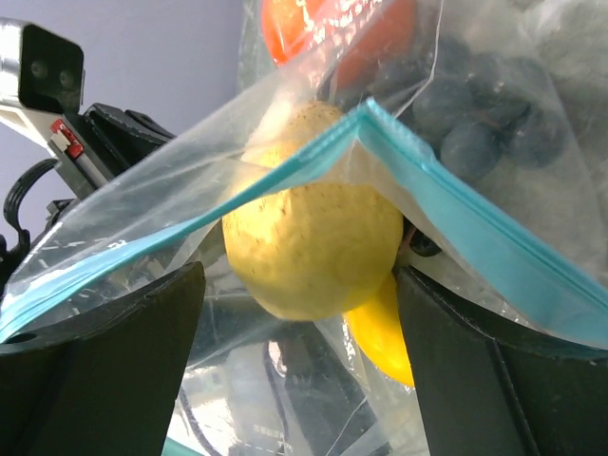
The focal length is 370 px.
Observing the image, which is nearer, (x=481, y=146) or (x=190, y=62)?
(x=481, y=146)

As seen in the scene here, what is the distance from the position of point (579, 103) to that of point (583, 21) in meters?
0.026

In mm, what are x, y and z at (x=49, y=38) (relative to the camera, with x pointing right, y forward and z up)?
(-140, 199, 101)

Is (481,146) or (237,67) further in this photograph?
(237,67)

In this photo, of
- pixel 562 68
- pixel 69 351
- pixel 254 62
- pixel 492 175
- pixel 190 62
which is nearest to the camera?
pixel 69 351

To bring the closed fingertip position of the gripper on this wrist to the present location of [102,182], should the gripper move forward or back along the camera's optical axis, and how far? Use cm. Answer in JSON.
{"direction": "forward", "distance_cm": 3.4}

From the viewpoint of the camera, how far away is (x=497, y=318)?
9.1 cm

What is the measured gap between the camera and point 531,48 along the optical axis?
5.54 inches

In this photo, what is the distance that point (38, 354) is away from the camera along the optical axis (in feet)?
0.203

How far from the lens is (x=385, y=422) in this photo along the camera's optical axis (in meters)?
0.262

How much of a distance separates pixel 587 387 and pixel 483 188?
5.22 inches

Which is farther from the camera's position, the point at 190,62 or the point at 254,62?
the point at 190,62

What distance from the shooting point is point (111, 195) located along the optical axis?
17.9cm

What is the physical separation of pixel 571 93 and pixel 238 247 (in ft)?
0.440

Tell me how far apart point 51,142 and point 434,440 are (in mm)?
207

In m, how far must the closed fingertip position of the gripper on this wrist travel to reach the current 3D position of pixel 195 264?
0.040

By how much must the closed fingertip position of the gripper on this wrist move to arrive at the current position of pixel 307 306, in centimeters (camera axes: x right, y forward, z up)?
(0.4, 0.3, -1.4)

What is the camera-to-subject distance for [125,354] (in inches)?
3.49

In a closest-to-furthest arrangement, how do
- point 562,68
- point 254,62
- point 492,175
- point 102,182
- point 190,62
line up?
point 562,68
point 492,175
point 102,182
point 254,62
point 190,62

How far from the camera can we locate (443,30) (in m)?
0.176

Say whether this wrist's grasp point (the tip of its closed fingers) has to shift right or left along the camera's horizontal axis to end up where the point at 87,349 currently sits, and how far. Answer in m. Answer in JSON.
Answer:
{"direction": "left", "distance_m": 0.040}

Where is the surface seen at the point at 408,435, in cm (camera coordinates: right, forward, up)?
(6.3, 24.0, -13.6)

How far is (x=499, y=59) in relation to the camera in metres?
0.153

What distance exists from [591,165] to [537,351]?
9.4 cm

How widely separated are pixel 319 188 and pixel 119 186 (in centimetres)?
10.3

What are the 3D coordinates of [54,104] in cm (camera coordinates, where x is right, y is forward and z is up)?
(-14.3, 20.6, 6.8)

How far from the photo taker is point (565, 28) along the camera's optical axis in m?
0.129
